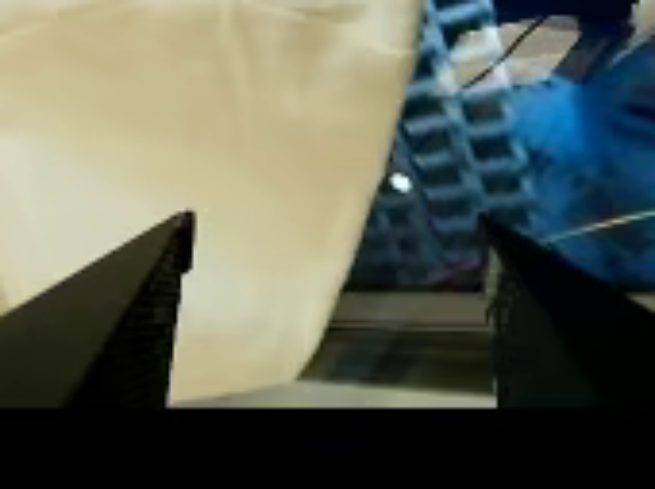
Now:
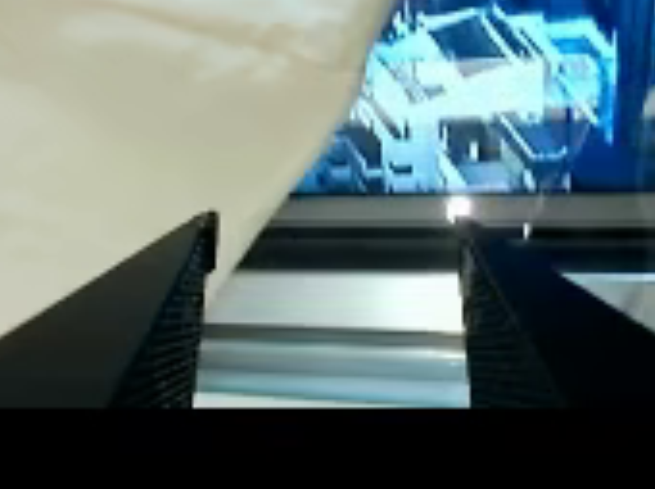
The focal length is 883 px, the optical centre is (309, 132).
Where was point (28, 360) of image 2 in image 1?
on the gripper
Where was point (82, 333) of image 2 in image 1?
on the gripper
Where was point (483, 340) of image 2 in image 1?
on the gripper
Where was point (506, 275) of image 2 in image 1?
on the gripper
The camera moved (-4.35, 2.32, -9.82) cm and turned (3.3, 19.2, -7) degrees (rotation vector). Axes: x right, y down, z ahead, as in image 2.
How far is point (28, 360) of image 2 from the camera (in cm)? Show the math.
Match in image 1: it moves with the camera, so can't triangulate
Depth by eye: about 10.8 cm
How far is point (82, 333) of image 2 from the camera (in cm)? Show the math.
Match in image 1: it moves with the camera, so can't triangulate
Depth by eye: about 11.5 cm
